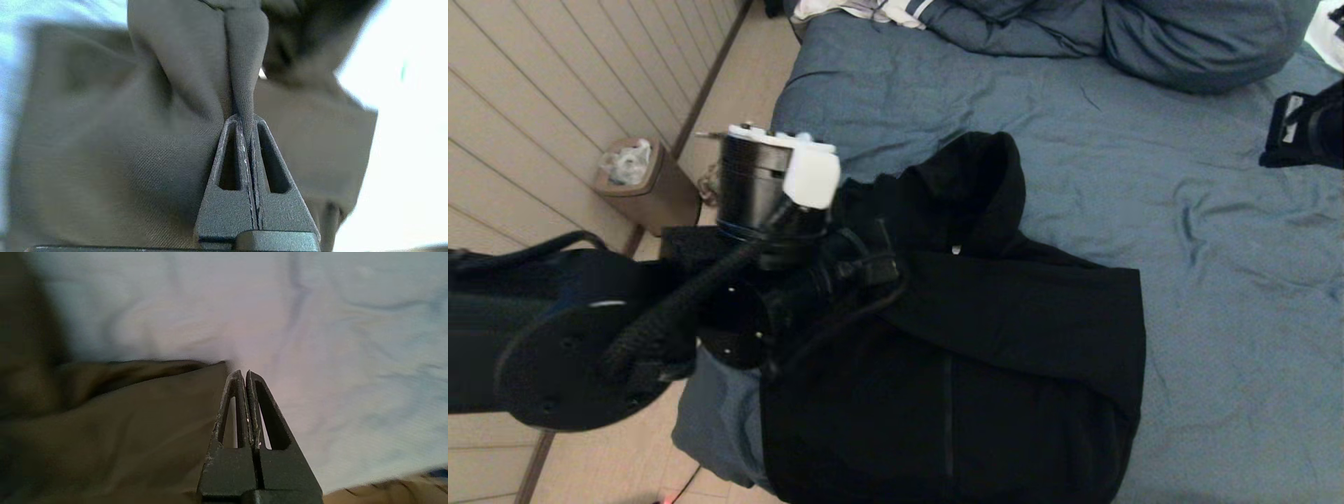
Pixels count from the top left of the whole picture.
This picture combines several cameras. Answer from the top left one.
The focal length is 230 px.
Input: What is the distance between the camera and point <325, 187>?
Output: 0.363 m
